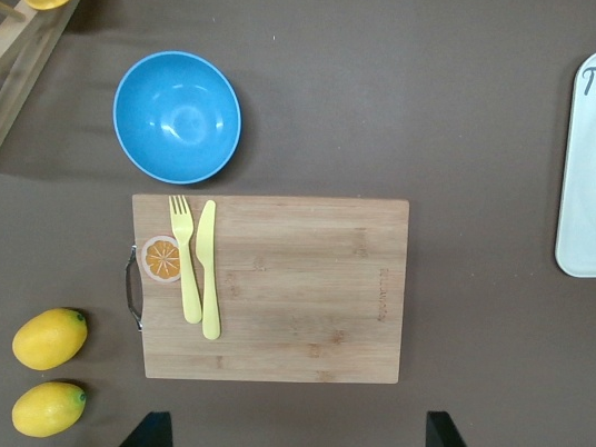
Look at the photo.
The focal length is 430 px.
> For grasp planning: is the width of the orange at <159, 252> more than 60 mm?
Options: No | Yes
No
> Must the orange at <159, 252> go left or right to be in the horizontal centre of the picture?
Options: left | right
right
